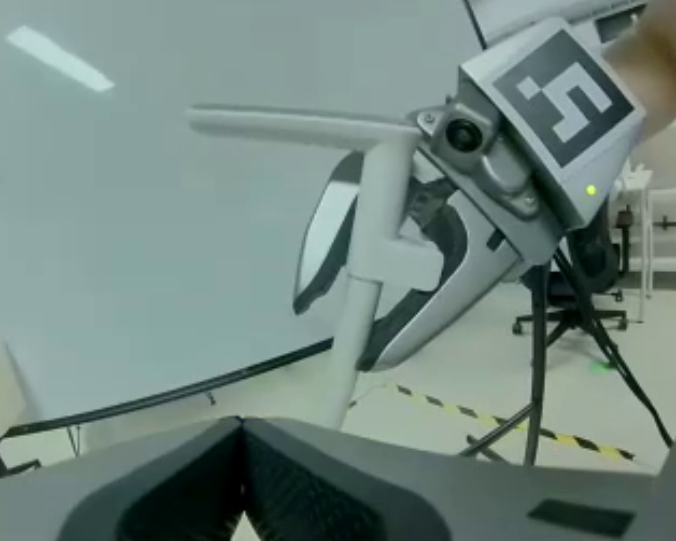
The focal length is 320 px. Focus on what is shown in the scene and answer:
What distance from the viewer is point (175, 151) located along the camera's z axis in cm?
41.1

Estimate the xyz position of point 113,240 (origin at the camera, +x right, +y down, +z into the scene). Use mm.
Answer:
(-318, -41, 388)

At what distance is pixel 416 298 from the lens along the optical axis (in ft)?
0.560

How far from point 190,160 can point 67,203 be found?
19.7 centimetres

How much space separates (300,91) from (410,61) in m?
0.245

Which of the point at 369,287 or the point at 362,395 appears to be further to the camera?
the point at 362,395

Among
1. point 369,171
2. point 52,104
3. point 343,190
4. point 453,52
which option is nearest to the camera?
point 369,171

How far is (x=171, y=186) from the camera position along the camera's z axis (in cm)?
41.6

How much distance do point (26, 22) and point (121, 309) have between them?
1.654ft

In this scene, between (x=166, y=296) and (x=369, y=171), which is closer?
(x=369, y=171)

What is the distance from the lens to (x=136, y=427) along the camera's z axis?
1.621 m

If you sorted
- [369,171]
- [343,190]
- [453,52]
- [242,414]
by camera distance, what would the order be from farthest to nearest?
[242,414], [453,52], [343,190], [369,171]

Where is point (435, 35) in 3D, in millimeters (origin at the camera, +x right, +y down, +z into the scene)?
(228, -468, 593)

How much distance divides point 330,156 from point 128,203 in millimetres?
328

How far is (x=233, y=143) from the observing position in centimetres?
44.7

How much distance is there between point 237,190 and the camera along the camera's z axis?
0.460 m

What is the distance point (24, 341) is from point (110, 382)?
15.4cm

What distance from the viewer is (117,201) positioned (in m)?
0.383

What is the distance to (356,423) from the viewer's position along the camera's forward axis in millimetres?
1540

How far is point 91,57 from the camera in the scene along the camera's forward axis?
331 mm

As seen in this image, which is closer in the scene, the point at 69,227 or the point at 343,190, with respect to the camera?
the point at 343,190

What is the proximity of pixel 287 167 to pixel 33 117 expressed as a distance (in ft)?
1.334

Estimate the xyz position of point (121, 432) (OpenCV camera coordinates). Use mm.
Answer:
(-1235, 1028, 1570)
